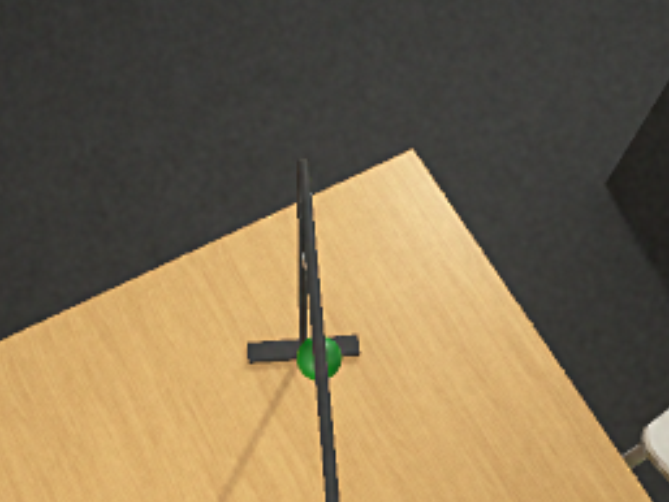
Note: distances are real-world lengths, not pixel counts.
distance from pixel (587, 433) to pixel (532, 344)?
0.144 m
So how far away from us is pixel (587, 433) in this picture?
1.150 m
Calculate the distance from pixel (3, 396) to pixel (3, 485).
0.130 m
Compute the depth of pixel (3, 485) in camera coordinates.
1.083 m
Is pixel (532, 344) at less than 0.6 m from the camera? Return a boolean.
False
Depth of pixel (3, 396) from the viewer?
1.143 m
